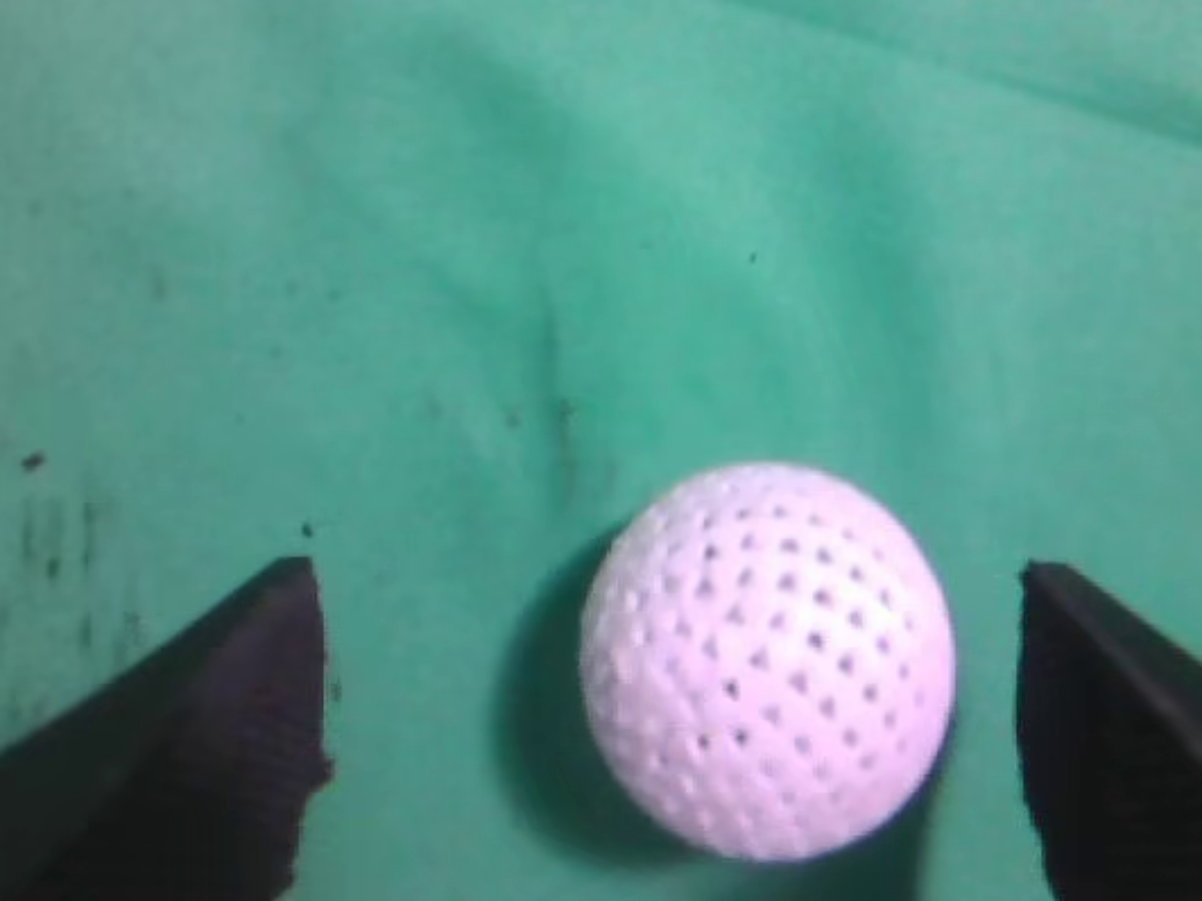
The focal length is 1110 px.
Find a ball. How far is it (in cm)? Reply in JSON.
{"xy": [766, 664], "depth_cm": 10.6}
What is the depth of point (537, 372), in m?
0.14
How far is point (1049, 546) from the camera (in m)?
0.14
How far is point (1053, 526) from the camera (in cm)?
14.4
